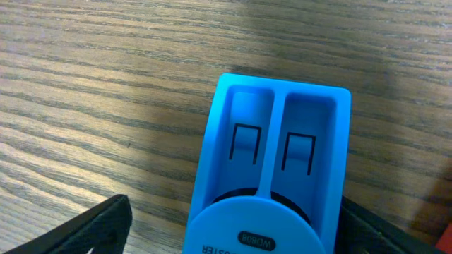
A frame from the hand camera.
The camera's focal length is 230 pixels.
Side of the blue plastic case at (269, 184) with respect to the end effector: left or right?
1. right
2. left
1. right

